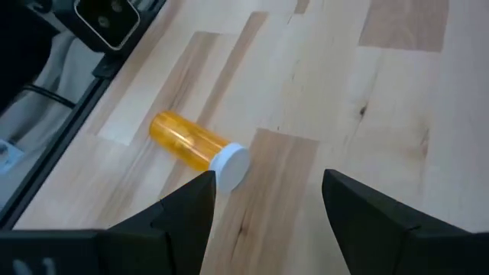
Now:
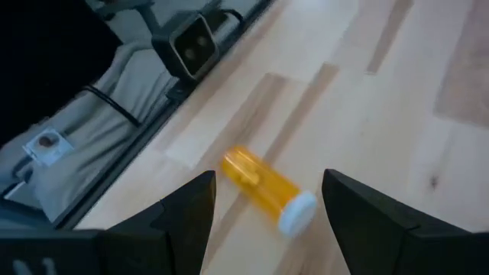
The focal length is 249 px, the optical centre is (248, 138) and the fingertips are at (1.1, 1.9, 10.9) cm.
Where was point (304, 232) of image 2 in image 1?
[240, 186]
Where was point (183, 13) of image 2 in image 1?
out of view
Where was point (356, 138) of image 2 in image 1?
[287, 83]
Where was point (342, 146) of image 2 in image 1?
[274, 93]
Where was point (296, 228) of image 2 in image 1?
[229, 182]
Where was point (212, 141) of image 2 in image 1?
[146, 112]
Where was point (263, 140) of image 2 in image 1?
[197, 101]
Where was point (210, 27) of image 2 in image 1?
out of view
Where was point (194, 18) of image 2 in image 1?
out of view
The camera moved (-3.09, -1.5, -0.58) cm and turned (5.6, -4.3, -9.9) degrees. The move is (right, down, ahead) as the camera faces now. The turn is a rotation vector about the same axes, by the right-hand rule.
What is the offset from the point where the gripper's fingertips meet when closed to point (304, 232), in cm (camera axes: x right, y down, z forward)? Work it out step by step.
In image 1: (240, 186)
Lens distortion: small
With the camera's turn undone = (240, 186) rotated by (-5.6, 4.3, 9.9) degrees = (248, 211)
Shift in x = 248 - 304 = -56 px
Pixels from centre = 248 - 248 = 0 px
Depth = (focal length × move right - pixels from centre × move ahead) / shift = (249 × (-3.09) - 0 × (-0.58)) / (-56) = (-769.41 - 0) / (-56) = -769.41 / (-56) = 13.7 cm
Right of the camera = (x - centre x) × depth / focal length = (304 - 248) × 13.7 / 249 = 3.1 cm
Down from the camera = (y - centre y) × depth / focal length = (232 - 138) × 13.7 / 249 = 5.2 cm
Offset = (right, down, depth) - fingertips = (3.1, 5.2, 13.7) - (1.1, 1.9, 10.9) = (2.0, 3.3, 2.8) cm
Between the fingers? no
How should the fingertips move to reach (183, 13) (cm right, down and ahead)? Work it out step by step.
In image 1: out of view, so can't triangulate
Estimated depth ≈ 21.6 cm
Right of the camera ≈ -5.7 cm
Down from the camera ≈ -11.0 cm
Offset = (right, down, depth) - fingertips = (-5.7, -11.0, 21.6) - (1.1, 1.9, 10.9) = (-6.8, -12.9, 10.7) cm
Between the fingers? no
